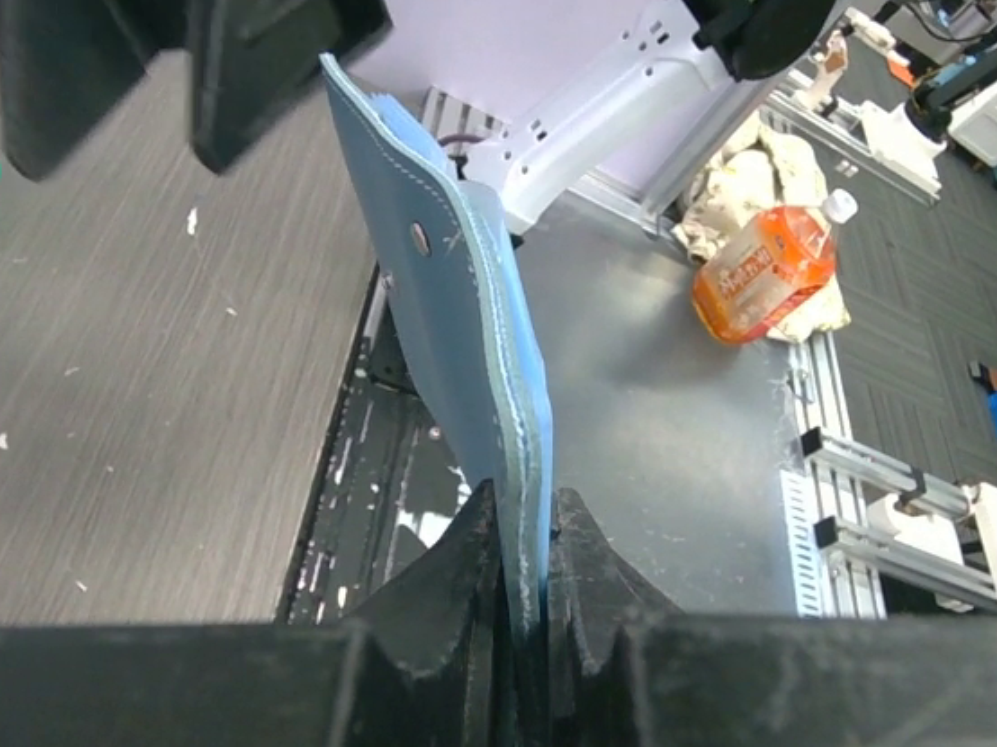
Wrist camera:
| breadth of the orange bottle | 103 mm |
| depth at the orange bottle | 810 mm |
| the orange bottle length estimate | 202 mm |
